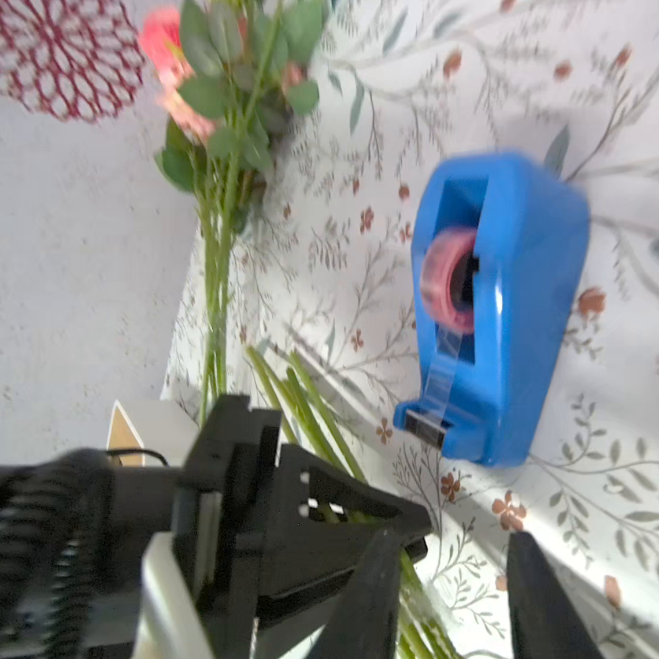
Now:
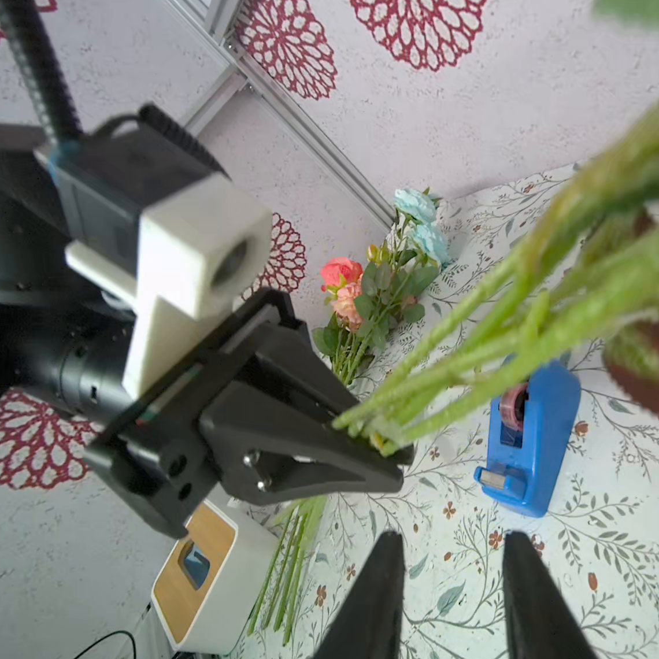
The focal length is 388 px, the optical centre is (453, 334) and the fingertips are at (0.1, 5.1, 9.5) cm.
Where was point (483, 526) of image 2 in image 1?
[431, 464]
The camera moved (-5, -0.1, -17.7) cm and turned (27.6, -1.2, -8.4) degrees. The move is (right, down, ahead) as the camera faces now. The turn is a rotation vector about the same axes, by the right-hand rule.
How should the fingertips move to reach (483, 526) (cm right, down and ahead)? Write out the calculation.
Same point in image 1: (431, 464)
Lens distortion: small
Without the rotation = (431, 464) rotated by (-27.6, 1.2, 8.4) degrees = (390, 729)
Shift in y = 729 − 526 = 203 px
Pixels from centre = 729 − 334 = 395 px
Depth = (focal length × move down − pixels from centre × move ahead) ÷ shift = (388 × (-0.1) − 395 × (-17.7)) ÷ 203 = (-38.8 − (-6991.5)) ÷ 203 = 6952.7 ÷ 203 = 34.2 cm
Right of the camera ≈ 2.7 cm
Down from the camera ≈ 15.8 cm
From the fingertips = (right, down, depth) − fingertips = (2.7, 15.8, 34.2) − (0.1, 5.1, 9.5) = (2.6, 10.7, 24.7) cm
Between the fingers? no
